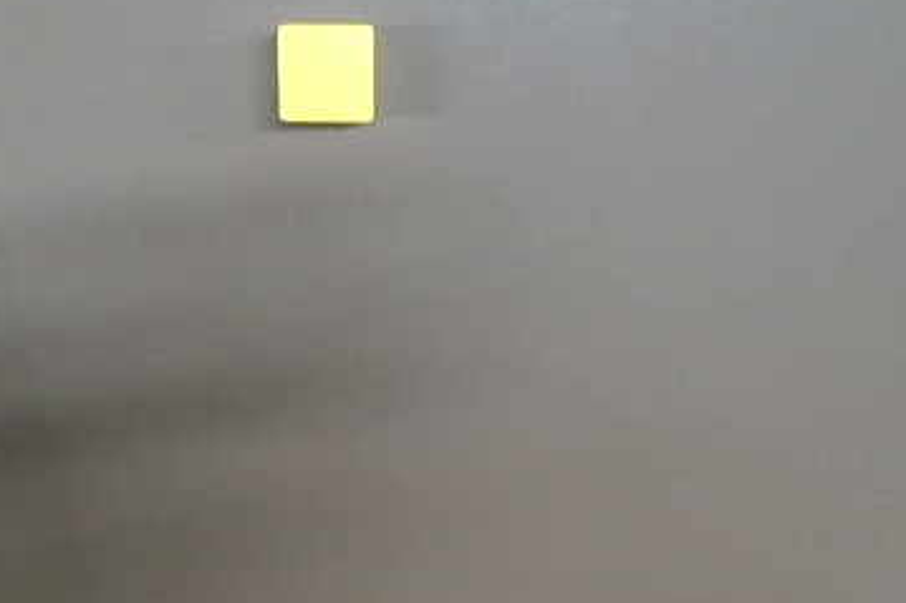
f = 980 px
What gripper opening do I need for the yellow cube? 0.050 metres
